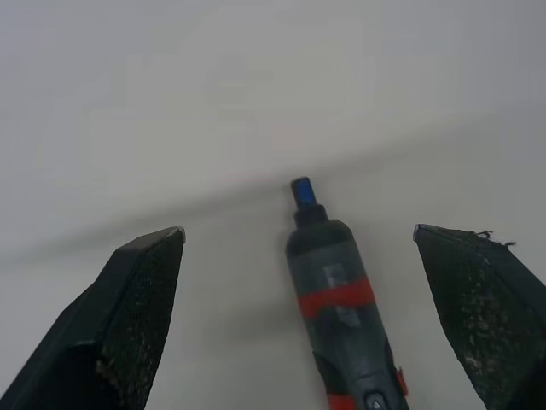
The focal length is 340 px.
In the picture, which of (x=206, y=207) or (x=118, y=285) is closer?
(x=118, y=285)

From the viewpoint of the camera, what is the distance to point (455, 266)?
0.08 meters

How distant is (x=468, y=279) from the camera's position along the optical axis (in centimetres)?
7.5

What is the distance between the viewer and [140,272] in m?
0.07

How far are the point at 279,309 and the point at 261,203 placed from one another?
55 mm

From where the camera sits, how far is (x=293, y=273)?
0.16 metres

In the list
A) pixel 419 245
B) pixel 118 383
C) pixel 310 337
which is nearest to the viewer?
pixel 118 383

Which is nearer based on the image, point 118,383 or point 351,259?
point 118,383

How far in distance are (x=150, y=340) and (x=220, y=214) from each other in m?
0.11

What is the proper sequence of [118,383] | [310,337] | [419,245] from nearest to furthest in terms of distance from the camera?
[118,383] → [419,245] → [310,337]

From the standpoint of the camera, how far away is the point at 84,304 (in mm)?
60

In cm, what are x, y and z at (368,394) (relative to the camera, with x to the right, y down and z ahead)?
(3.8, 7.6, 13.7)

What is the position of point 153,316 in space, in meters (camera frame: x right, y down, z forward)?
(-0.028, 0.024, 0.075)

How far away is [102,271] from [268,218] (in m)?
0.12

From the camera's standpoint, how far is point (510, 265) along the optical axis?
68mm

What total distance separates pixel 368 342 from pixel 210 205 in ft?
0.33

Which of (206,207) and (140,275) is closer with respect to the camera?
(140,275)

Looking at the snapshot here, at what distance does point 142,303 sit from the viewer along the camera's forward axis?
0.229 ft

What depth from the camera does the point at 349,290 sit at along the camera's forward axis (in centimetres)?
14.8

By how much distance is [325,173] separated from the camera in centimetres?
18.7

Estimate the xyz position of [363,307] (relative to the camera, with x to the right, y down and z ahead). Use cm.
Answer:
(3.7, 4.3, 14.7)

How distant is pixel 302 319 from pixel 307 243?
3.9cm
